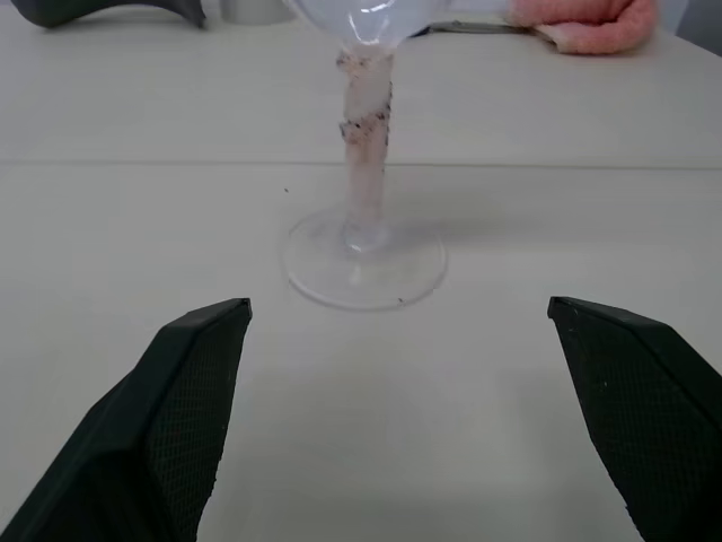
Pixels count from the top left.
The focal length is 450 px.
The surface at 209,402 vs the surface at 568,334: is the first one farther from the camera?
nope
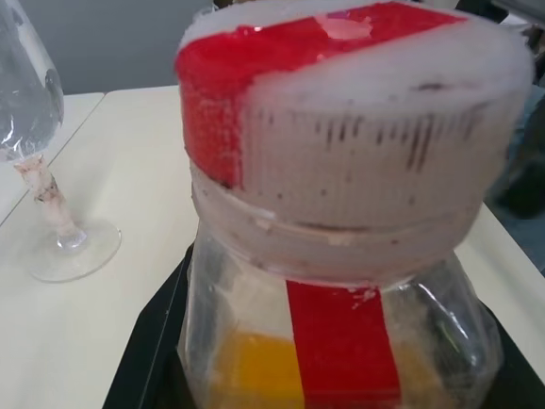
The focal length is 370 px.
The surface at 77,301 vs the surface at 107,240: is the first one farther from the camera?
nope
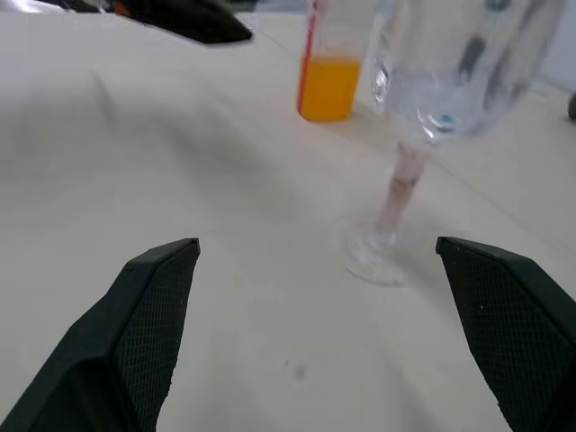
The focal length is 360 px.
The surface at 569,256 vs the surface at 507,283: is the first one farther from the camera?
yep
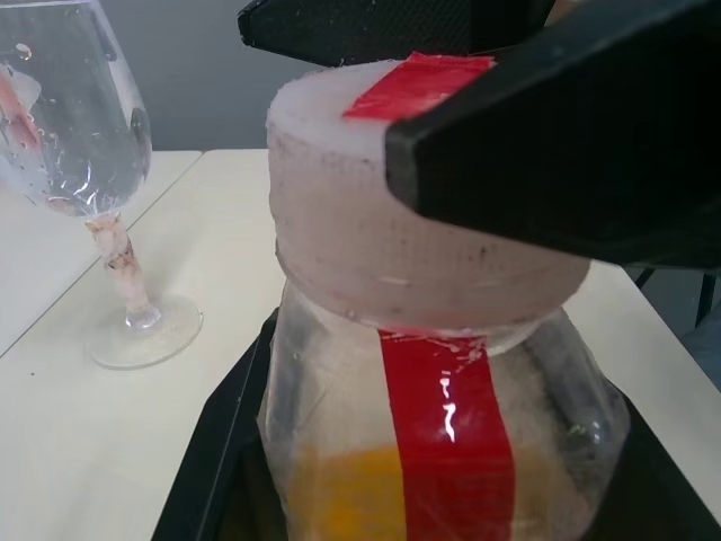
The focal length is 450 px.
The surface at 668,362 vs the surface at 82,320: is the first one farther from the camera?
nope
